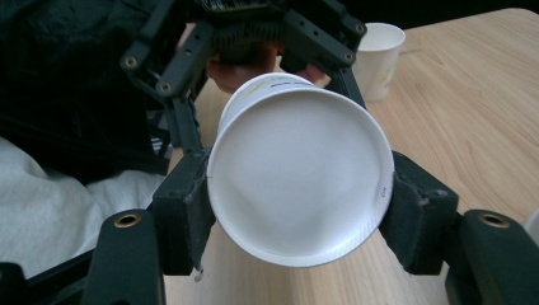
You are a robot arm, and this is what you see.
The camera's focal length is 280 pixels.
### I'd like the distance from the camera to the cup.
About 8.1 cm

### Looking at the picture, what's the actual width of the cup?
About 5.3 cm

